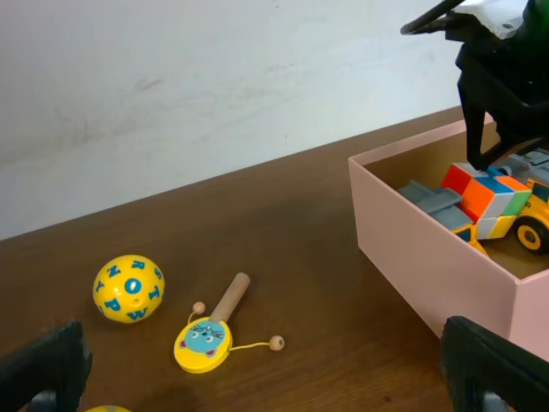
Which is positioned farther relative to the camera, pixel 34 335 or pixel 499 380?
pixel 34 335

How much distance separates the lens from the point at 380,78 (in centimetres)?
61.3

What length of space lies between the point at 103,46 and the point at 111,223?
253mm

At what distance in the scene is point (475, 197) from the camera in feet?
1.02

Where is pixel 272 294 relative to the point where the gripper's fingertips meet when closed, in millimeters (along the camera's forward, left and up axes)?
(262, -1, -51)

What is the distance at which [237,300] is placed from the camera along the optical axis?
1.137 ft

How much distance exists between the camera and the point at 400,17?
22.74 inches

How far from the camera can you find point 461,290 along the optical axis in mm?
228

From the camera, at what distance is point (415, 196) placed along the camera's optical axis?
32.5cm

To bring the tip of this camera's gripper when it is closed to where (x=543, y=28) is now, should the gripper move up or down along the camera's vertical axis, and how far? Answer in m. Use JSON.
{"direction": "up", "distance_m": 0.133}

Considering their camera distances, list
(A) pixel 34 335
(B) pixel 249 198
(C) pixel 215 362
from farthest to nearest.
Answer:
(B) pixel 249 198 > (A) pixel 34 335 > (C) pixel 215 362

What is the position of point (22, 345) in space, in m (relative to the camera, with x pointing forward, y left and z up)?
(0.367, 0.255, -0.141)

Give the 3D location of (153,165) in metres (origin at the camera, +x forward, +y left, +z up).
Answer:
(0.593, 0.194, 0.065)

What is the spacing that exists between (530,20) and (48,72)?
549 millimetres

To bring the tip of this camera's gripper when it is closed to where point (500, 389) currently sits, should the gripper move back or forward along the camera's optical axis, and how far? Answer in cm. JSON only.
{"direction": "back", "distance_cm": 2.3}

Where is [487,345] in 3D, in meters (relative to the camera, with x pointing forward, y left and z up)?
(0.077, -0.044, -0.029)

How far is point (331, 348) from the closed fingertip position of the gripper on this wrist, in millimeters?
216

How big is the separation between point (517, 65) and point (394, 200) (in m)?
0.11

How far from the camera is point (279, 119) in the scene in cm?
60.5

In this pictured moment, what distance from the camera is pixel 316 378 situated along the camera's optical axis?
0.27m

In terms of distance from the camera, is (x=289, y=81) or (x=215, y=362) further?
(x=289, y=81)

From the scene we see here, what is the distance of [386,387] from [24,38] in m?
0.58

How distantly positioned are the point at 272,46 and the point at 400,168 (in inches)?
12.38

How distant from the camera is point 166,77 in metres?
0.54

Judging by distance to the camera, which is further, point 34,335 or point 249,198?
point 249,198

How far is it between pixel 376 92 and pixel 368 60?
0.178ft

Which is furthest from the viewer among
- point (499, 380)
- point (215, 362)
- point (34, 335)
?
point (34, 335)
